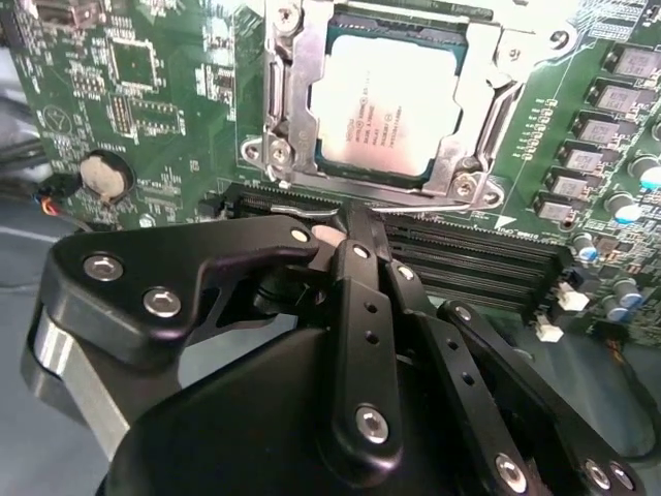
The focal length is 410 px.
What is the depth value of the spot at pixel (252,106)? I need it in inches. 6.0 in
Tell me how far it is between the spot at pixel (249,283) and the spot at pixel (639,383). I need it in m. 0.176 m
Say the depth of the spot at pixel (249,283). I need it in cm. 10.6 cm
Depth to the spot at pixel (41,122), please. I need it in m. 0.172 m
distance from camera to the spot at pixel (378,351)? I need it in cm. 7.9 cm
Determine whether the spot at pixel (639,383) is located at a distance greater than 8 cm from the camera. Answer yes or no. Yes
